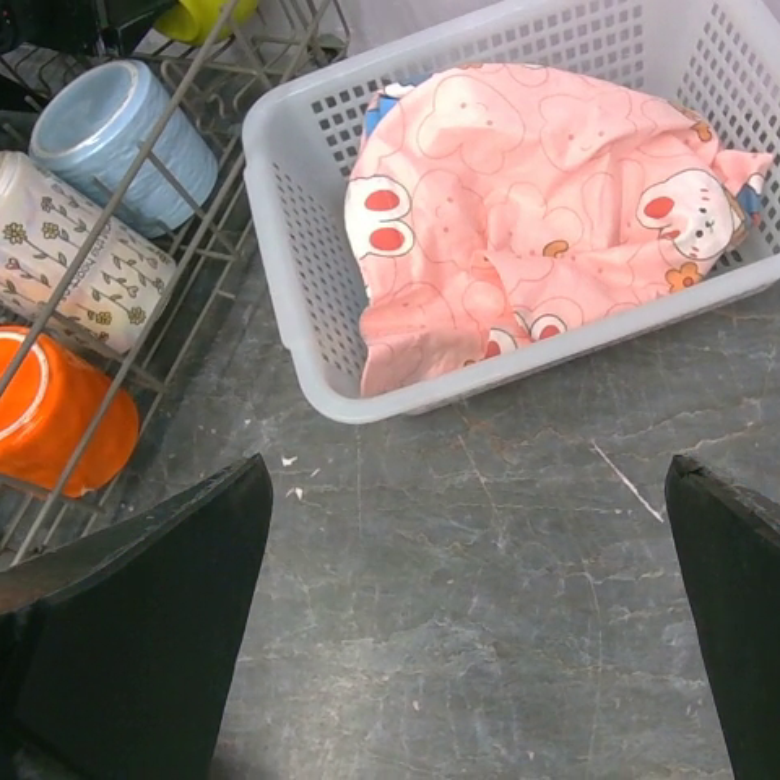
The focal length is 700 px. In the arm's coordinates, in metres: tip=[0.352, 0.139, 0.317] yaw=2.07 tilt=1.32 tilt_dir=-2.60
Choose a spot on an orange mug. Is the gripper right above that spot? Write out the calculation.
Orange mug: at (30, 434)
Going straight down, the gripper lands at: (543, 626)
Gap right in the image ≈ -0.273 m
Gap up in the image ≈ 0.092 m
Image right, in the arm's axes = (cos(yaw), sin(yaw)) = (cos(2.07), sin(2.07)) = (-0.479, 0.878)
Image up, in the arm's axes = (-sin(yaw), cos(yaw)) = (-0.878, -0.479)
Move = gap right × image right + gap up × image up = -0.273 × (-0.479, 0.878) + 0.092 × (-0.878, -0.479) = (0.050, -0.284) m
New position = tip + move = (0.352, 0.139) + (0.050, -0.284) = (0.402, -0.145) m
Length of the move = √(0.050² + (-0.284)²) = 0.288 m
Lined up (within 0.02 m)? 0.288 ≥ 0.02, so no
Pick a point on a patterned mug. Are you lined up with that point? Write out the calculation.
Patterned mug: at (10, 226)
Going straight down, the gripper lands at: (543, 626)
Gap right in the image ≈ -0.289 m
Gap up in the image ≈ 0.207 m
Image right, in the arm's axes = (cos(yaw), sin(yaw)) = (cos(2.07), sin(2.07)) = (-0.479, 0.878)
Image up, in the arm's axes = (-sin(yaw), cos(yaw)) = (-0.878, -0.479)
Move = gap right × image right + gap up × image up = -0.289 × (-0.479, 0.878) + 0.207 × (-0.878, -0.479) = (-0.043, -0.353) m
New position = tip + move = (0.352, 0.139) + (-0.043, -0.353) = (0.309, -0.214) m
Length of the move = √((-0.043)² + (-0.353)²) = 0.356 m
Lined up (within 0.02 m)? 0.356 ≥ 0.02, so no
